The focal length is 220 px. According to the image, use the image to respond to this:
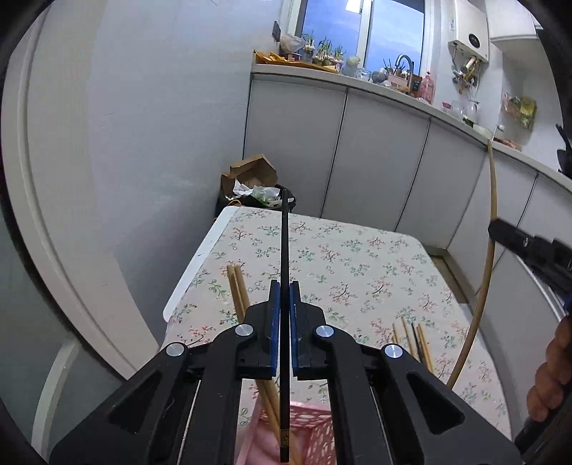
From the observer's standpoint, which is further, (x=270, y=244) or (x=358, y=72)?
(x=358, y=72)

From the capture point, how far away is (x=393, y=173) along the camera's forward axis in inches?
35.21

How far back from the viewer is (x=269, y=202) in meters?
0.69

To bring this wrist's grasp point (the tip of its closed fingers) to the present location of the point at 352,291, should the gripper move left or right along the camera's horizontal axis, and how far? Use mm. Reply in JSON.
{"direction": "right", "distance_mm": 127}

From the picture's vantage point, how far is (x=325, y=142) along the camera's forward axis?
867 mm

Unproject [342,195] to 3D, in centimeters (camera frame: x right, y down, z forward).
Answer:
(25.8, -17.8, 98.4)

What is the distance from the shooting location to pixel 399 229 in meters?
1.04

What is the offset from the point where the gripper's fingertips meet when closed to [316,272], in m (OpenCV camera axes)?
(0.060, 0.040, 0.301)

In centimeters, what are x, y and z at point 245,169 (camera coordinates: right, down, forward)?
(-14.9, -23.6, 77.7)

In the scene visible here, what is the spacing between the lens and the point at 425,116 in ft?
2.39

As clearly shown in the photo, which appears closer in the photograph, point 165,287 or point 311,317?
point 311,317

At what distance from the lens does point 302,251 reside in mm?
478

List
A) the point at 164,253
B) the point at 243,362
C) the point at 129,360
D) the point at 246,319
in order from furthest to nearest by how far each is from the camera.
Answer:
1. the point at 164,253
2. the point at 129,360
3. the point at 246,319
4. the point at 243,362

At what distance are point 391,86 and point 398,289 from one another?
1.26 metres

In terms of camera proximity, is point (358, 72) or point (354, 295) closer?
point (354, 295)

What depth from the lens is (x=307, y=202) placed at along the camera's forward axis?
1021 millimetres

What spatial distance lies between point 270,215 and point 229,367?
0.53m

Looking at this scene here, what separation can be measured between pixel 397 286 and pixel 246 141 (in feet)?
2.69

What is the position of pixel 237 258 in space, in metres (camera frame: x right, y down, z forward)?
(-0.095, 0.046, 0.419)

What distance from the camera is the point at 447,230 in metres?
1.00

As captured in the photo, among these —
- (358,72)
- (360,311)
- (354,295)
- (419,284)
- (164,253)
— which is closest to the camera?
(360,311)

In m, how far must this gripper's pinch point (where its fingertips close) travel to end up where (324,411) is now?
0.11

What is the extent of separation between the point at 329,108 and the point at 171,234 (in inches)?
29.57

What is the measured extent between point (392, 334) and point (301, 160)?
0.79 metres

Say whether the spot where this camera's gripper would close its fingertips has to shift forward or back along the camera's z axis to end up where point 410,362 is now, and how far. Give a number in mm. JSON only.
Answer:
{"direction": "back", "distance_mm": 73}

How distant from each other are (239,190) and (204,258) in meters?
0.39

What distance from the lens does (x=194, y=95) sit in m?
0.43
